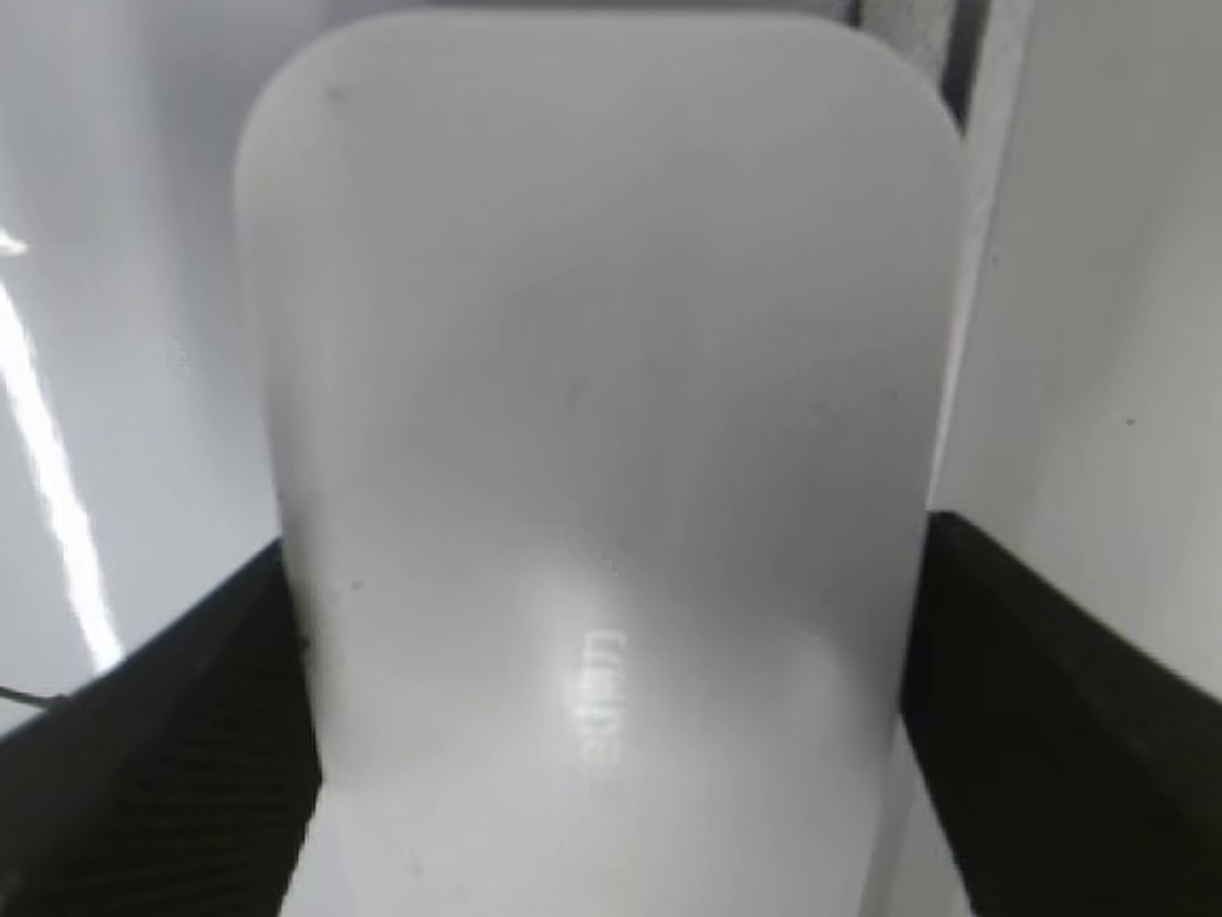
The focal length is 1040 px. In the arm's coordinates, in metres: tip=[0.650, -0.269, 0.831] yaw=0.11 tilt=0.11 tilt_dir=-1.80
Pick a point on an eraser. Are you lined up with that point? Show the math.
Eraser: pixel (596, 452)
Spot straight below the gripper: (621, 588)
Offset right in the picture: about -0.002 m
Offset up in the picture: about 0.028 m
Picture right, in the arm's axes = (cos(yaw), sin(yaw)) = (cos(0.11), sin(0.11)) = (0.994, 0.110)
Picture up, in the arm's axes = (-sin(yaw), cos(yaw)) = (-0.110, 0.994)
Move = offset right * picture right + offset up * picture up = -0.002 * (0.994, 0.110) + 0.028 * (-0.110, 0.994) = (-0.005, 0.028) m
New position = tip + move = (0.650, -0.269) + (-0.005, 0.028) = (0.645, -0.241) m
Distance to move = sqrt((-0.005)^2 + 0.028^2) = 0.028 m
Lined up (within 0.02 m)? 0.028 >= 0.02, so no
